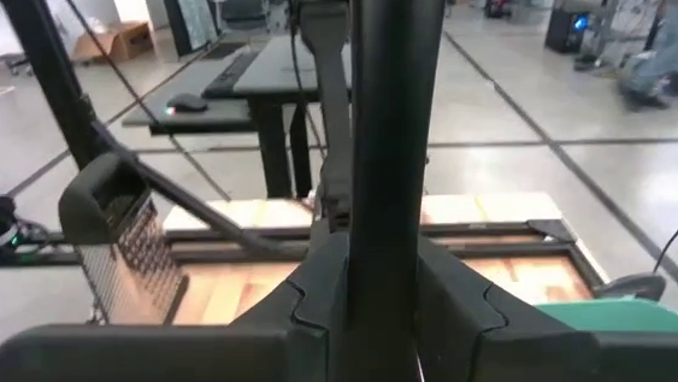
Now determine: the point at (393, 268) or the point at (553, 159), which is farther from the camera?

The point at (553, 159)

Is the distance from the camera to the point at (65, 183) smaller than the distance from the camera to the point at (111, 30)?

Yes

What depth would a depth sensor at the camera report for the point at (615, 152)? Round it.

260 centimetres

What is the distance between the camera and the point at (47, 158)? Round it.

289 centimetres

